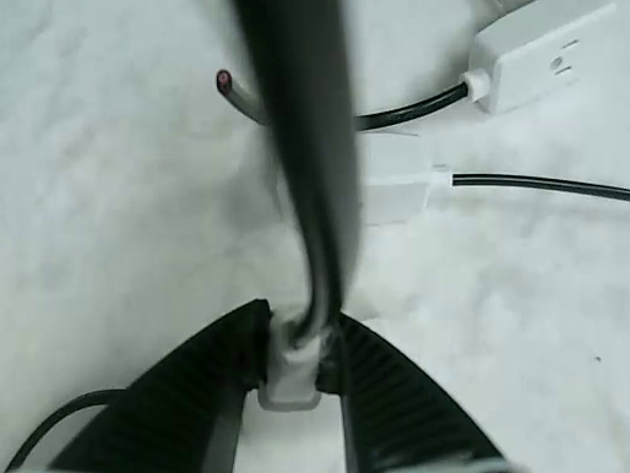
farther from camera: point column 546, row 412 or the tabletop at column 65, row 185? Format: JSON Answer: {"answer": "tabletop at column 65, row 185"}
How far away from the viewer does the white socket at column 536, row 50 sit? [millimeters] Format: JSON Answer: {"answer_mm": 194}
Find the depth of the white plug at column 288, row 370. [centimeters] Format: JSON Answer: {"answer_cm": 12.5}
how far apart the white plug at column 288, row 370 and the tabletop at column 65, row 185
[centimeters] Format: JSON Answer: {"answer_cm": 13.8}
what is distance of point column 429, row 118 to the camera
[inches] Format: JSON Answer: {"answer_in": 8.3}
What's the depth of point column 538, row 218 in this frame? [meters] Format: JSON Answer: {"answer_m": 0.194}
